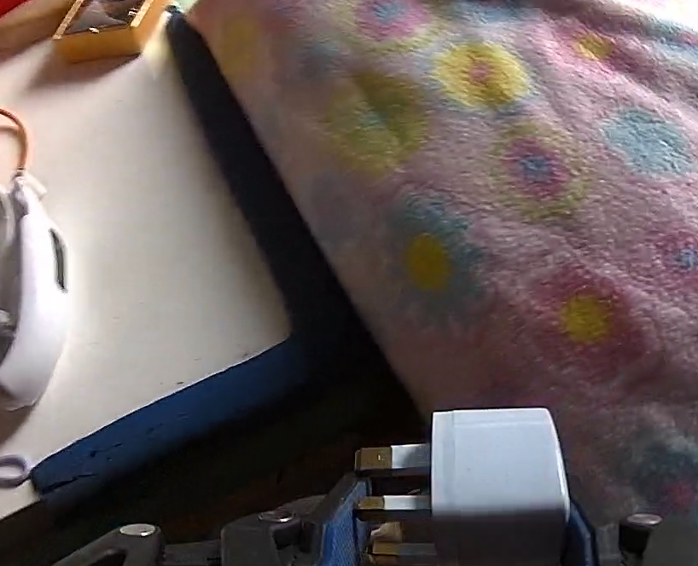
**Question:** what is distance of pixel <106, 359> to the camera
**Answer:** About 37.8 cm from the camera.

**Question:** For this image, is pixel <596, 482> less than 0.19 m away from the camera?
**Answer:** No.

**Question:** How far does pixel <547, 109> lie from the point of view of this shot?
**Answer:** 31.8 cm.

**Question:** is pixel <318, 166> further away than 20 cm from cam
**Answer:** Yes.

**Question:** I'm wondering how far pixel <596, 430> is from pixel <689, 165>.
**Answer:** Straight line: 14.3 cm.

